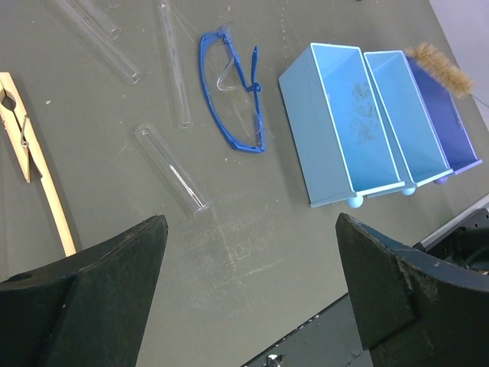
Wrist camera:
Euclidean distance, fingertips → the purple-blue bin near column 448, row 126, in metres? The gap is 0.403 m.
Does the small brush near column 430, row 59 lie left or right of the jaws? It's right for the small brush near column 430, row 59.
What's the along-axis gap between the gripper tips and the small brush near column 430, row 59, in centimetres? Roughly 28.1 cm.
